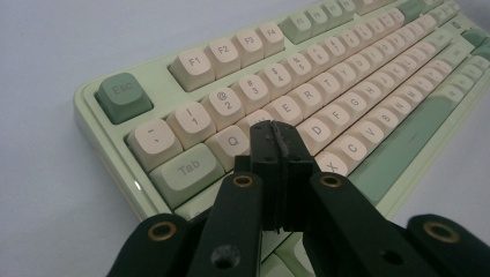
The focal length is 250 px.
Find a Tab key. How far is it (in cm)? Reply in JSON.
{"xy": [188, 167], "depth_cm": 10.3}
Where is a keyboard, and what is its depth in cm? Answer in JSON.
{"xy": [301, 98], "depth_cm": 14.0}
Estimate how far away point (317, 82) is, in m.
0.150
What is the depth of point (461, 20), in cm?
25.8
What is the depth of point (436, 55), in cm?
21.2
